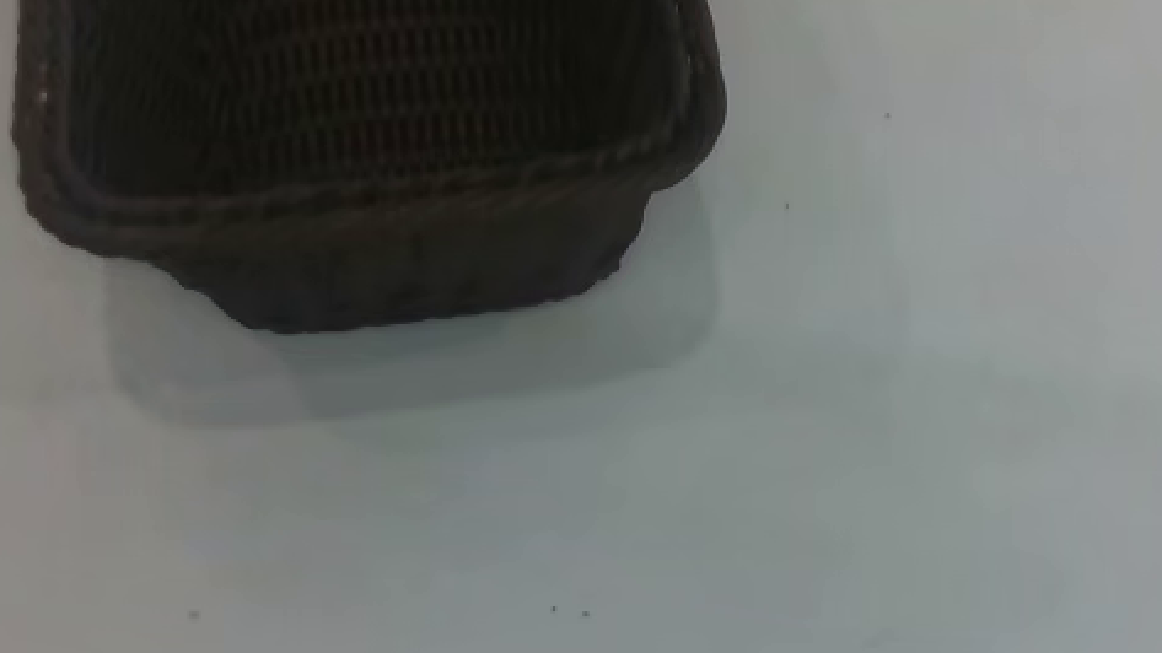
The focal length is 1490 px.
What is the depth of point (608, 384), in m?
0.51
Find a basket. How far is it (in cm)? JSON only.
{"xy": [357, 69], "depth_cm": 53.9}
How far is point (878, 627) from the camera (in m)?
0.47
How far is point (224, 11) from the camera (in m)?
0.55
